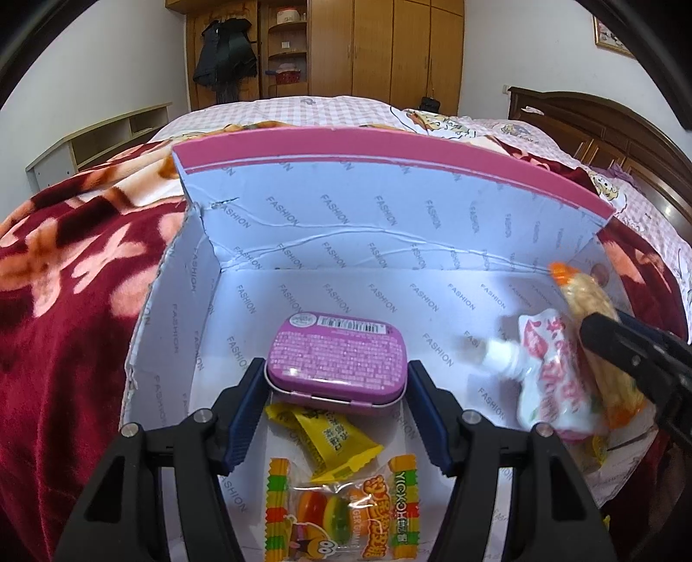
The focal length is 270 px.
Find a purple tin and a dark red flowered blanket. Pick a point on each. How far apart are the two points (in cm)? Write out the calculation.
Purple tin: at (342, 363), depth: about 10.2 cm
Dark red flowered blanket: at (116, 225), depth: about 21.9 cm
Gap across the image: about 27.4 cm
Depth gap = 21.9 - 10.2 = 11.7 cm
Total distance = sqrt(gap across the image^2 + depth gap^2) = sqrt(27.4^2 + 11.7^2) = 29.8 cm
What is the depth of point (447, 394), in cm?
8.7
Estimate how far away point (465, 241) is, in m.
0.150
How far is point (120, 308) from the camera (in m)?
0.133
